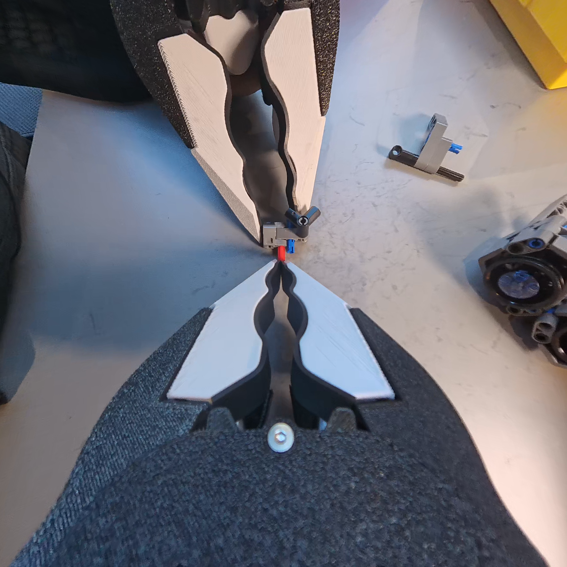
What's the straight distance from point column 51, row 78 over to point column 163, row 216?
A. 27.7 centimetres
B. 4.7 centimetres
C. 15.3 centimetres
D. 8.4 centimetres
C
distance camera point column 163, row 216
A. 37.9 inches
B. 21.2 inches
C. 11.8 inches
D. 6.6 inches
D
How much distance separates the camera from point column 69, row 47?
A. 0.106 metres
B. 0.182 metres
B
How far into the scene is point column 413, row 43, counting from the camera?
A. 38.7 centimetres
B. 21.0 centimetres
B
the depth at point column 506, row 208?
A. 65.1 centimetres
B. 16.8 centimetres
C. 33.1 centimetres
B
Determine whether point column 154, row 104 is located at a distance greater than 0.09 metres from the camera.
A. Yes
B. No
A
